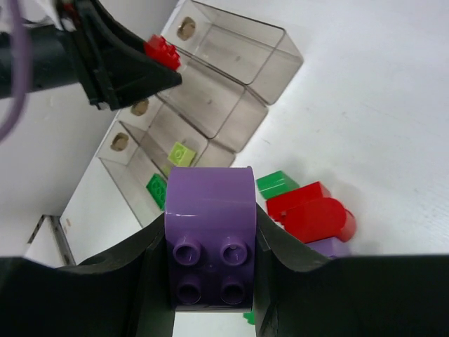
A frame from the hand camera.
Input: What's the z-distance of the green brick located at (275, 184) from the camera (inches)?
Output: 11.6 in
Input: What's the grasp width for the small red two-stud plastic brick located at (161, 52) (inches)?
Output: 0.9 in
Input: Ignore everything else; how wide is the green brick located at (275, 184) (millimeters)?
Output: 24 mm
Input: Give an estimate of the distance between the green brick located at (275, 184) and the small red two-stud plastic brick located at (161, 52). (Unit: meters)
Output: 0.188 m
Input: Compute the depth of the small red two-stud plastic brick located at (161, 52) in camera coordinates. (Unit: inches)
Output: 11.8 in
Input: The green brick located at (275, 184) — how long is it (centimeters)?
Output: 3.6 cm
